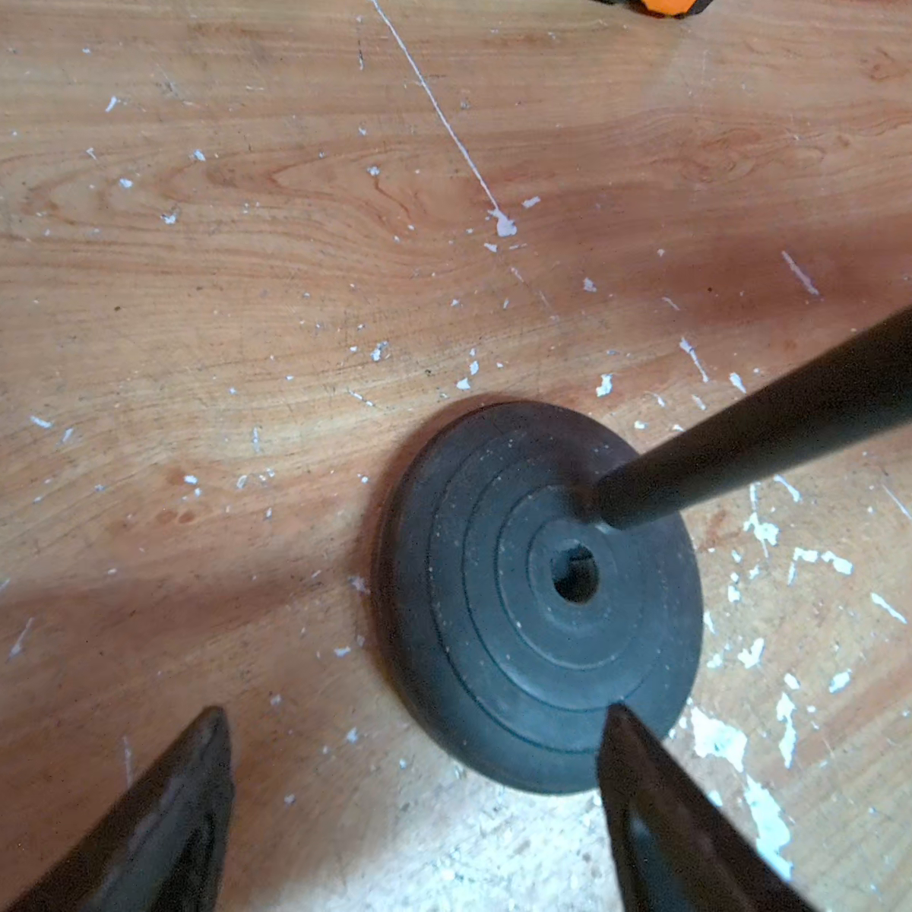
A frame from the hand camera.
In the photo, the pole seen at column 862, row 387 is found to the right of the gripper.
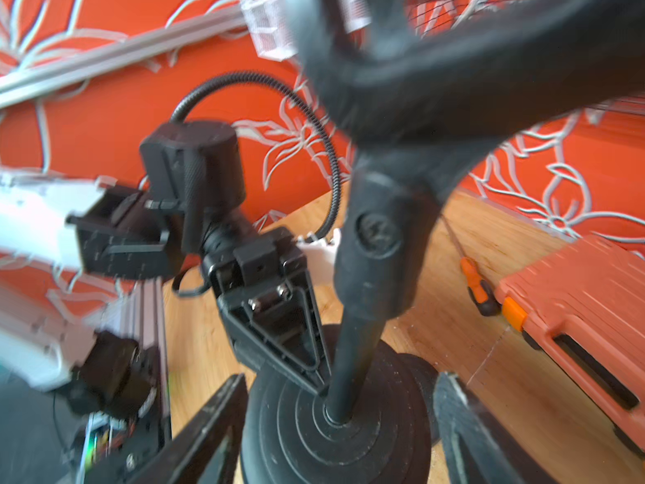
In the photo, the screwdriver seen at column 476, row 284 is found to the right of the gripper.
